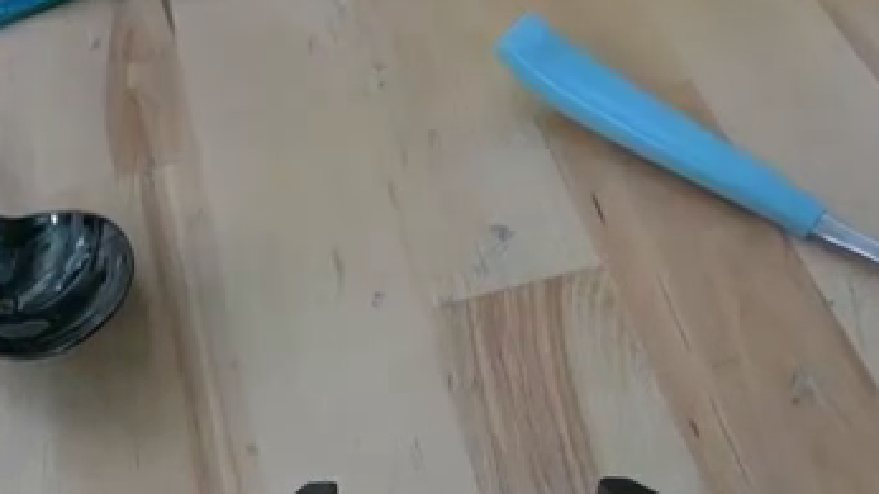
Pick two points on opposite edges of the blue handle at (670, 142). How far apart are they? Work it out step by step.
Physical size: about 8.7 cm
Opposite edges: (505, 36), (810, 232)
Apparent size = sqrt((810 - 505)^2 + (232 - 36)^2) = 363 px
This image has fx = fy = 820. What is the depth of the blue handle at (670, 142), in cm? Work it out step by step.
Depth = focal length * physical size / apparent size = 820 * 8.7 / 363 = 19.7 cm
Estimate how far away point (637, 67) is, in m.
0.219
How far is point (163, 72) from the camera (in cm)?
23.3
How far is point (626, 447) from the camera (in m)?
0.171
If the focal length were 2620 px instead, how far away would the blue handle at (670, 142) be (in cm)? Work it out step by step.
Depth = focal length * physical size / apparent size = 2620 * 8.7 / 363 = 62.8 cm
